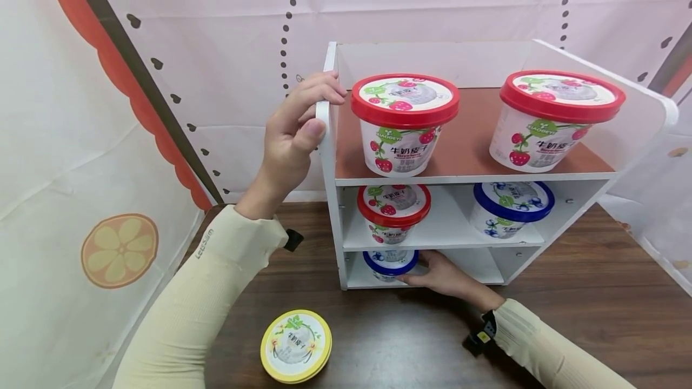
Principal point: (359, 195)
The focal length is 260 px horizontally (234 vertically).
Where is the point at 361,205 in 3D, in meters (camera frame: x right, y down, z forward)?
(0.002, 0.015, 0.348)

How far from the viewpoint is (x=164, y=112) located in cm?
48.9

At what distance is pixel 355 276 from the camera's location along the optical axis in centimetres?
50.1

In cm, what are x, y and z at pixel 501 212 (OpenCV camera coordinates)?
(18.5, 2.6, 34.4)

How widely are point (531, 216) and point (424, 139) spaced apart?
0.215 metres

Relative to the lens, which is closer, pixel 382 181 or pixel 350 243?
pixel 382 181

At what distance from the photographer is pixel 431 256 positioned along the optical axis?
456mm

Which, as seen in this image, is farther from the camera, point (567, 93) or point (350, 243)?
point (350, 243)

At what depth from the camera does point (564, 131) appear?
235 mm

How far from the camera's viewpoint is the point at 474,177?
0.280m

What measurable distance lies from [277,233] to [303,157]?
4.49 inches

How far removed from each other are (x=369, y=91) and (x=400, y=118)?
4.9 cm

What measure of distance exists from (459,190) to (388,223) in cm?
19.2

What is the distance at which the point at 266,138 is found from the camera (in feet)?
0.875

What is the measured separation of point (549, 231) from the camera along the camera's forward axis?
0.380m

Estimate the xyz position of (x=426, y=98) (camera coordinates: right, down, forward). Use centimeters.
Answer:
(5.8, -9.3, 22.8)

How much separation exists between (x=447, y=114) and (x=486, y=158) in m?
0.105

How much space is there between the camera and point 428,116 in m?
0.219

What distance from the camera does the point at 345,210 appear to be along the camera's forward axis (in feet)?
1.401

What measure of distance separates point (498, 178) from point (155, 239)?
0.582 metres
